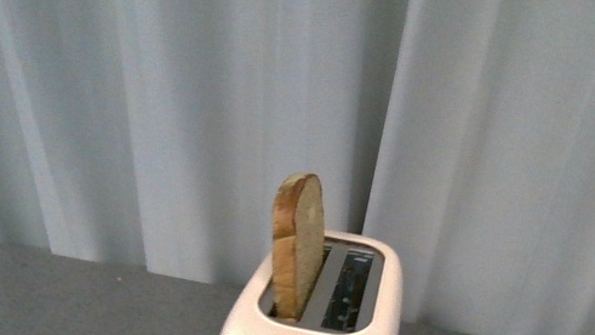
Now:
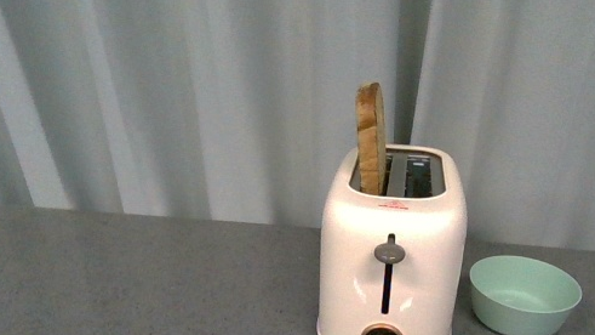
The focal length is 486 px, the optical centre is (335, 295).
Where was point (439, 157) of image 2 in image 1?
[383, 256]
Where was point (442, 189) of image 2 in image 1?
[369, 318]
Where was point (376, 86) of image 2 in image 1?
[303, 183]
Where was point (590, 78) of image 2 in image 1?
[568, 172]
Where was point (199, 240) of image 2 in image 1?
[124, 299]
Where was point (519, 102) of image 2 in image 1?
[488, 188]
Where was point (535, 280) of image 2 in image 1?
out of view
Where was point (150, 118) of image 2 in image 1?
[81, 157]
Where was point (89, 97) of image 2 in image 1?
[12, 127]
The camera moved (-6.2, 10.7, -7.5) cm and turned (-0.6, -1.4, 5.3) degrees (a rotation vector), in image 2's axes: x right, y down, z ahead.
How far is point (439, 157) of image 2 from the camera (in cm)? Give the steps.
Match in image 1: (383, 256)
Lens distortion: small
Corrected for the turn = (383, 256) rotated by (0.6, 1.4, -5.3) degrees = (391, 246)
Shift in y = 246 - 157 = 89 px
Pixels from centre = 246 - 295 = -49 px
Depth = (focal length * move down - pixels from centre * move ahead) / shift = (486 * 10.7 - (-49) * (-7.5)) / 89 = (5200.2 - 367.5) / 89 = 4832.7 / 89 = 54.3 cm
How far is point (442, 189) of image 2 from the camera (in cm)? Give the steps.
Match in image 1: (369, 318)
Lens distortion: small
Corrected for the turn = (369, 318) rotated by (0.6, 1.4, -5.3) degrees = (383, 309)
Shift in y = 309 - 189 = 120 px
Pixels from centre = 309 - 295 = 14 px
Depth = (focal length * move down - pixels from centre * move ahead) / shift = (486 * 10.7 - 14 * (-7.5)) / 120 = (5200.2 - (-105)) / 120 = 5305.2 / 120 = 44.2 cm
